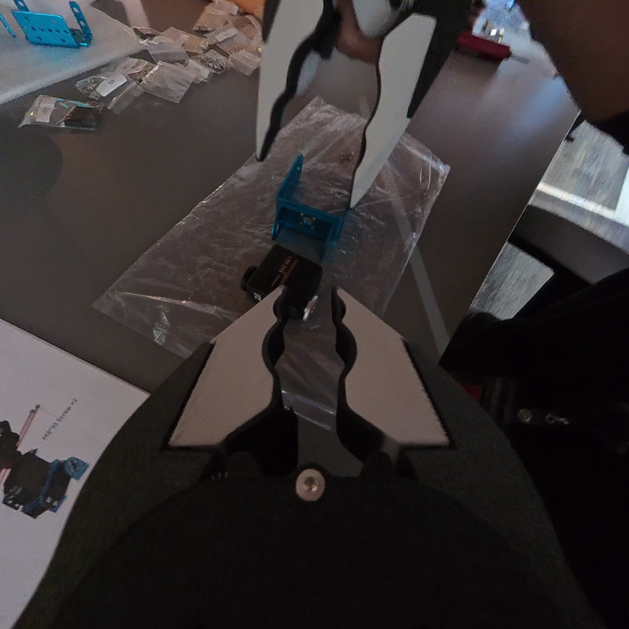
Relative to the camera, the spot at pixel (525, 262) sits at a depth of 51 in.
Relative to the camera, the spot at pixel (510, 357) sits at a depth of 10 in.
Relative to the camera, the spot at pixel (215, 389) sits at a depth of 3 in.
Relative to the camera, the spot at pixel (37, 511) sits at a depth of 5 in.
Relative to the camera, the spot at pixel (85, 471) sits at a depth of 5 in.
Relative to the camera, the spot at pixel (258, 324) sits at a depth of 4 in.
